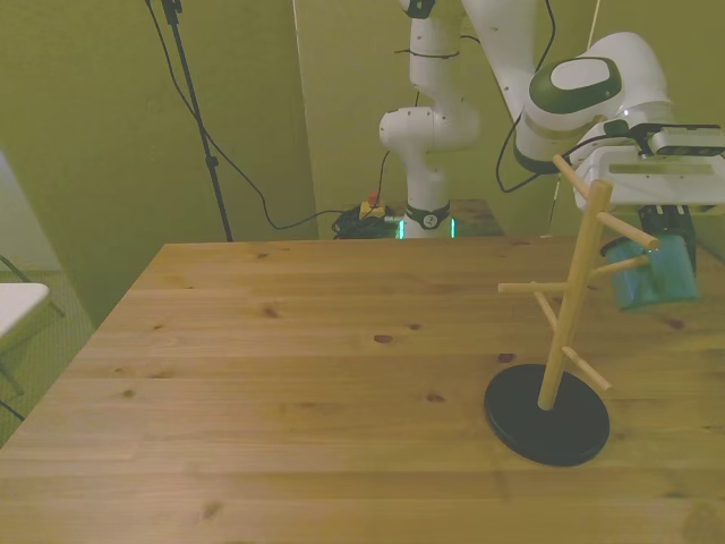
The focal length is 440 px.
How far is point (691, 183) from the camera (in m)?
0.536
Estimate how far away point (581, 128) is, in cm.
60.4
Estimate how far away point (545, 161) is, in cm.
66.6
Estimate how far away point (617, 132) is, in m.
0.536
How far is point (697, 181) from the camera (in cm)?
53.7
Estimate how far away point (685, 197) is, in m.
0.530
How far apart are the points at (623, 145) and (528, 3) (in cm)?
29.3
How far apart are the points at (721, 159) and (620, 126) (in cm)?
13.8
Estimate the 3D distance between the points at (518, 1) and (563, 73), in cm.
17.6
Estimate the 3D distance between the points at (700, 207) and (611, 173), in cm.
13.6
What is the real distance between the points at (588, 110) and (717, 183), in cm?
17.5
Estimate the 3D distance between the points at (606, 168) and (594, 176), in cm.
2.5
